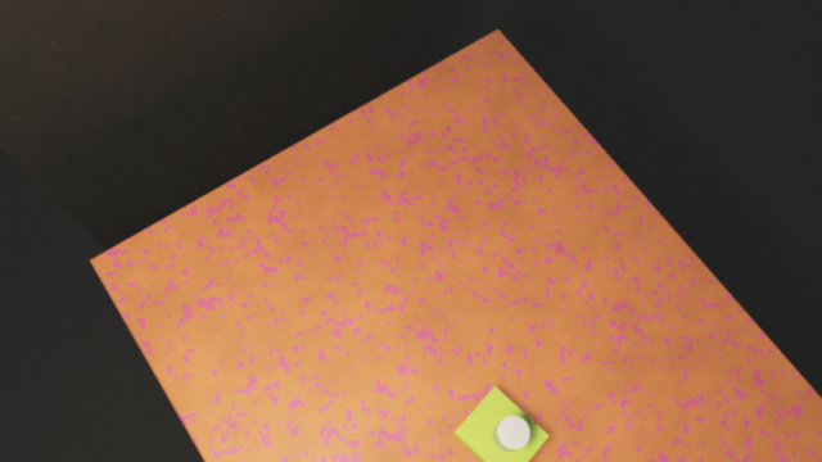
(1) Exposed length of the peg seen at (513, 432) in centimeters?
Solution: 3.0
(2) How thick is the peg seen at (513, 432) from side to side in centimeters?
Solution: 3.0
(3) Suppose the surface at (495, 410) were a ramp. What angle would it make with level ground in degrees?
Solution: 0
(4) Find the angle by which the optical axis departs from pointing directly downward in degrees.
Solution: 22
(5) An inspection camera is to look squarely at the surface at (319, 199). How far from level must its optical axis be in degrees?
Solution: 90
